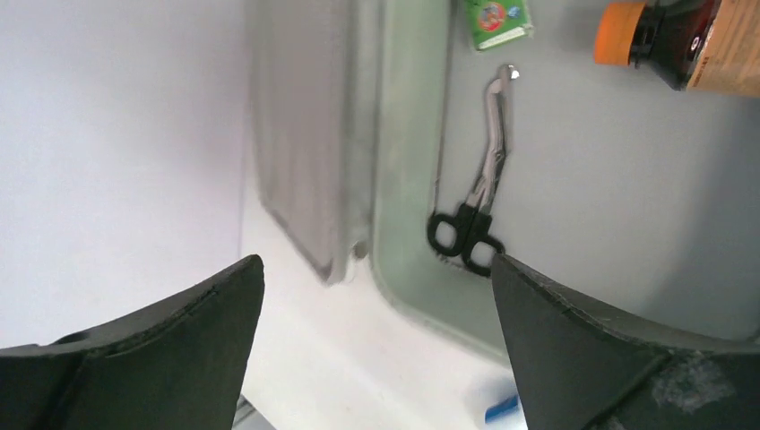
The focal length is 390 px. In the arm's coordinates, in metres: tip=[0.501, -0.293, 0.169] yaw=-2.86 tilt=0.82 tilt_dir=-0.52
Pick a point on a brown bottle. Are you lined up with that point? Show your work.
Brown bottle: at (692, 38)
Spot straight below the gripper: (510, 184)
Offset right in the image: about 0.082 m
Offset up in the image: about 0.083 m
Image right, in the arm's axes = (cos(yaw), sin(yaw)) = (cos(-2.86), sin(-2.86)) = (-0.961, -0.278)
Image up, in the arm's axes = (-sin(yaw), cos(yaw)) = (0.278, -0.961)
Move = offset right * image right + offset up * image up = 0.082 * (-0.961, -0.278) + 0.083 * (0.278, -0.961) = (-0.056, -0.103) m
Target = tip + move = (0.501, -0.293) + (-0.056, -0.103) = (0.445, -0.396) m
Length of the move = sqrt((-0.056)^2 + (-0.103)^2) = 0.117 m
Lined up (within 0.02 m)? 0.117 >= 0.02, so no
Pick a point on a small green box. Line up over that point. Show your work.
Small green box: at (497, 17)
Spot straight below the gripper: (510, 184)
Offset right in the image: about -0.009 m
Offset up in the image: about 0.102 m
Image right, in the arm's axes = (cos(yaw), sin(yaw)) = (cos(-2.86), sin(-2.86)) = (-0.961, -0.278)
Image up, in the arm's axes = (-sin(yaw), cos(yaw)) = (0.278, -0.961)
Move = offset right * image right + offset up * image up = -0.009 * (-0.961, -0.278) + 0.102 * (0.278, -0.961) = (0.037, -0.096) m
Target = tip + move = (0.501, -0.293) + (0.037, -0.096) = (0.538, -0.389) m
Length of the move = sqrt(0.037^2 + (-0.096)^2) = 0.103 m
Lined up to begin with (within 0.02 m)? 0.103 >= 0.02, so no
